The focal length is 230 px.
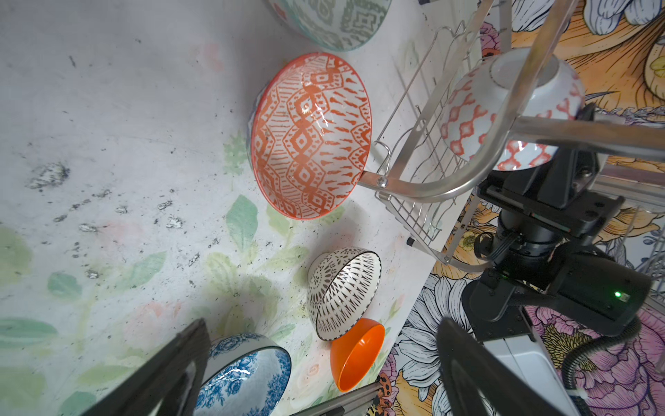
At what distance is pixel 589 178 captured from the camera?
21.9 cm

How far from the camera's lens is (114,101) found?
0.139 meters

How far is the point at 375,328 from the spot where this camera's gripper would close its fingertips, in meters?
0.342

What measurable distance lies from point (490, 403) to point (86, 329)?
24.1 centimetres

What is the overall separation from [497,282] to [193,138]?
356mm

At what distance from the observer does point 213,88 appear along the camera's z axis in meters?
0.170

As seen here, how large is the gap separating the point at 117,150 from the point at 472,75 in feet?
0.947

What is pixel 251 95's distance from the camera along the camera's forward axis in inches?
7.47

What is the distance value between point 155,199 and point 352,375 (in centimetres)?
39.8

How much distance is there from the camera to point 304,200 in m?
0.210

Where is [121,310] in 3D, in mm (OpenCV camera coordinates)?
(-153, 79, 177)

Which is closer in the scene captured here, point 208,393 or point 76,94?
point 76,94

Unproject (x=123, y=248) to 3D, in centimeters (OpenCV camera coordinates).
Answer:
(-14.2, 3.2, 16.5)

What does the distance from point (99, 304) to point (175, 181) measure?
0.097 meters

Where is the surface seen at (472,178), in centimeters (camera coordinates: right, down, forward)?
(10.5, -1.4, 16.5)

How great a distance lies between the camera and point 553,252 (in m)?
0.270

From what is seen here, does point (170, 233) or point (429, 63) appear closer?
point (170, 233)

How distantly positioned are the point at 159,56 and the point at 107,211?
9.9 centimetres

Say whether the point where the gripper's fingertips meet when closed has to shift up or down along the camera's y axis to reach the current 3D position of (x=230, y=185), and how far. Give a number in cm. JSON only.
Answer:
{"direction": "up", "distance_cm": 6.3}

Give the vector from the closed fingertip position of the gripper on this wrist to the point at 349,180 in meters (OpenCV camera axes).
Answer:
(0.025, -0.069, 0.131)

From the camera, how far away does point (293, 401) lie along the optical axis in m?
0.391

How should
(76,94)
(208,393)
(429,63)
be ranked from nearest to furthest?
(76,94) → (208,393) → (429,63)

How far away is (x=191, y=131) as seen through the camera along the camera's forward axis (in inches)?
6.69

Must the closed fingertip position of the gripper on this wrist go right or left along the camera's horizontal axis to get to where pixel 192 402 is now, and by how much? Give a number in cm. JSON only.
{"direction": "left", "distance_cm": 4.5}

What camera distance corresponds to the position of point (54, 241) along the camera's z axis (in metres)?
0.141

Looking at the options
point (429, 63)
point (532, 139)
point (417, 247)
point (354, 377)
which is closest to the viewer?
point (532, 139)

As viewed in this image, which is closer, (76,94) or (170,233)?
(76,94)
